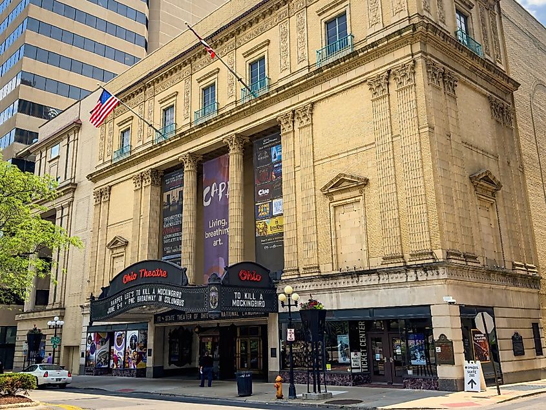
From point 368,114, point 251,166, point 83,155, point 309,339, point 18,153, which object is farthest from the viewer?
point 18,153

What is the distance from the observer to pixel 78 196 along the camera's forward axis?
1933 inches

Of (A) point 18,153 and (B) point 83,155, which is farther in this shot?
(A) point 18,153

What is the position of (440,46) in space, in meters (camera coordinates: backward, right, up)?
(-25.97, 8.29, 7.86)

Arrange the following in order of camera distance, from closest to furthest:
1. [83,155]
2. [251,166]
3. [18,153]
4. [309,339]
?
1. [309,339]
2. [251,166]
3. [83,155]
4. [18,153]

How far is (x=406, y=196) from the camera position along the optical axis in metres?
24.1

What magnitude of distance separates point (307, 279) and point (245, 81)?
14.1m

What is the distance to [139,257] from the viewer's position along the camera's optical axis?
39.4 meters

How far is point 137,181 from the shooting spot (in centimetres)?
4162

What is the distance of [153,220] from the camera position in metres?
39.9

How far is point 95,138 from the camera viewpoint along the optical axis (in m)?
48.2

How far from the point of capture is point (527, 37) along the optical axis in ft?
116

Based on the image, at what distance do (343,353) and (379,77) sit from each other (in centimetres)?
1368

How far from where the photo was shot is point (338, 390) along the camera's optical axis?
2302 centimetres

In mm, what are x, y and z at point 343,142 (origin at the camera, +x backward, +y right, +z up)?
(-27547, 3703, 3278)

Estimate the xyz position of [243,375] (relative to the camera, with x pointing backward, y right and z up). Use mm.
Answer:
(-23219, -1288, -7544)

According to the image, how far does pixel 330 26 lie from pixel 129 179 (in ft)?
70.4

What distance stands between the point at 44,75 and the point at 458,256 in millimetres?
58183

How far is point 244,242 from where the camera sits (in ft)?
113

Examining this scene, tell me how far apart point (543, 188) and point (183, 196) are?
23.6 metres

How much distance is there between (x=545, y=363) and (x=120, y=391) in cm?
2241

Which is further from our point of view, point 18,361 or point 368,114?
point 18,361

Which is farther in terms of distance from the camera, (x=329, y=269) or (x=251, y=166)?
(x=251, y=166)
